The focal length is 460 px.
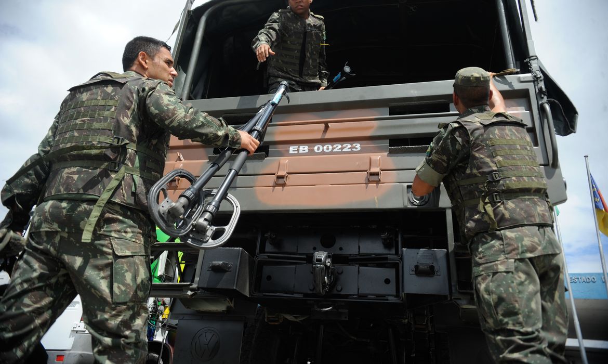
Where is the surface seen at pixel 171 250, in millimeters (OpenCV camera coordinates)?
(-762, 392, 2633)

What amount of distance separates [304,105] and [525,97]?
136 centimetres

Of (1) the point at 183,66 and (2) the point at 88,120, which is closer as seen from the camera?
(2) the point at 88,120

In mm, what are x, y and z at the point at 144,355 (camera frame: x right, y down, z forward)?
(-651, 708, 1868)

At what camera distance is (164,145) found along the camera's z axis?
2.32 m

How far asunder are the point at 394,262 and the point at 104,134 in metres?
1.72

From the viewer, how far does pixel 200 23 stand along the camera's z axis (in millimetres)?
3803

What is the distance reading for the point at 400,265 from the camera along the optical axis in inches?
105

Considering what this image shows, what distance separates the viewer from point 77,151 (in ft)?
6.67

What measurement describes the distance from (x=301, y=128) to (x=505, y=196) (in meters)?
1.36

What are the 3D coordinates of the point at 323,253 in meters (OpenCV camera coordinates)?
(0.11, 0.40, 2.56)

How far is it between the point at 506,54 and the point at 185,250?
243 cm

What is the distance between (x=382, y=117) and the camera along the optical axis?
9.45ft

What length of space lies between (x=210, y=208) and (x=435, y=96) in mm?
1583

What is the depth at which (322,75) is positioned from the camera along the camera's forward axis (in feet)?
13.4

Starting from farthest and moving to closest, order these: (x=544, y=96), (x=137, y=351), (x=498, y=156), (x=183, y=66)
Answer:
(x=183, y=66) > (x=544, y=96) > (x=498, y=156) > (x=137, y=351)

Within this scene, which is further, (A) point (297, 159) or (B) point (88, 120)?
(A) point (297, 159)

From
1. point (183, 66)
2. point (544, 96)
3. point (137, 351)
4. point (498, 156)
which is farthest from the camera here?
point (183, 66)

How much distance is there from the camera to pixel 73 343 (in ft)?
16.5

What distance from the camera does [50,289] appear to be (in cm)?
190

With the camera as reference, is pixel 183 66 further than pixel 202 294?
Yes

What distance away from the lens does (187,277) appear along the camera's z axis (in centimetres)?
326

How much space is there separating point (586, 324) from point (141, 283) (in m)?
8.74
